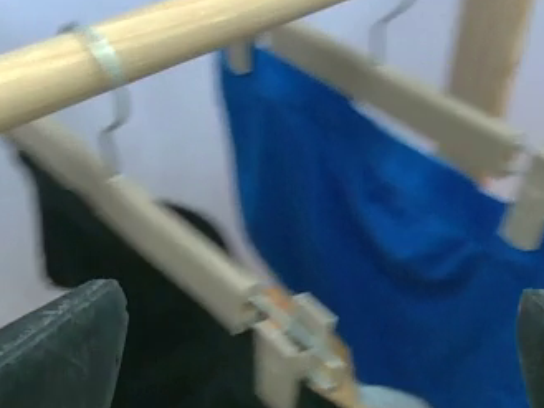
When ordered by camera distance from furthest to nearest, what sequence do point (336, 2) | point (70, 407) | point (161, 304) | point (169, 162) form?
point (169, 162)
point (161, 304)
point (336, 2)
point (70, 407)

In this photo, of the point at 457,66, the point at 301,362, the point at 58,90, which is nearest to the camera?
the point at 58,90

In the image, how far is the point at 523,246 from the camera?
14.31 inches

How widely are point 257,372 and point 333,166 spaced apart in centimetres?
19.6

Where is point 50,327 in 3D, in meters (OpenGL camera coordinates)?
(-0.035, -0.020, -0.116)

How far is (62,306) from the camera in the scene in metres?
0.126

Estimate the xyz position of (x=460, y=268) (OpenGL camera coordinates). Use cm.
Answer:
(11.1, -3.8, -41.5)

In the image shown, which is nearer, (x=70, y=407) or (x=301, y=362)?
(x=70, y=407)

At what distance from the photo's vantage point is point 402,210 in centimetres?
44.9

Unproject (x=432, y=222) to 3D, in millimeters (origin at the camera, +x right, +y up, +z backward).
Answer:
(97, -11, -427)

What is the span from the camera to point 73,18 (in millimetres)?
650

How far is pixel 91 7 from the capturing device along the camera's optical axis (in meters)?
0.649

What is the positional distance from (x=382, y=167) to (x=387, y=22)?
12.10 inches

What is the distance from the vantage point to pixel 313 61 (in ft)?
1.422

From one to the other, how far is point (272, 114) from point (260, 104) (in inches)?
0.41

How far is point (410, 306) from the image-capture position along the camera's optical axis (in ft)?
1.529

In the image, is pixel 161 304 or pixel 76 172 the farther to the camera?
pixel 161 304

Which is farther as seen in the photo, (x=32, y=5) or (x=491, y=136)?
(x=32, y=5)

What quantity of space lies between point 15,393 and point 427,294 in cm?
37.1

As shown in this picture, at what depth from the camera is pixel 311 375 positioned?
305 mm

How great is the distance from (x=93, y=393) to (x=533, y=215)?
0.272 metres

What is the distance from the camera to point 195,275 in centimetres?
31.8

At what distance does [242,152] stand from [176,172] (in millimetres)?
257
